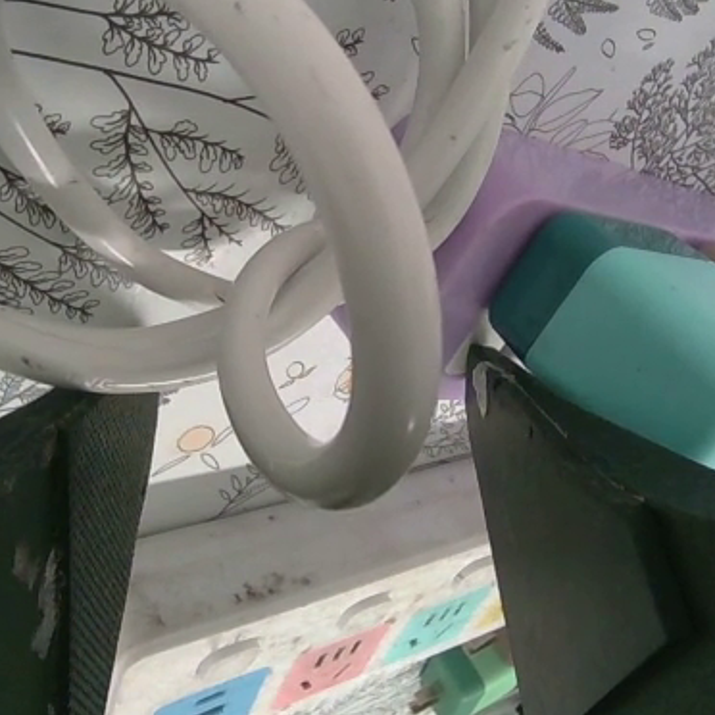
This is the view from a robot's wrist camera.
Input: State the lateral offset of the white power strip at column 266, row 612 with respect to the gripper tips.
Output: Left: 1 cm
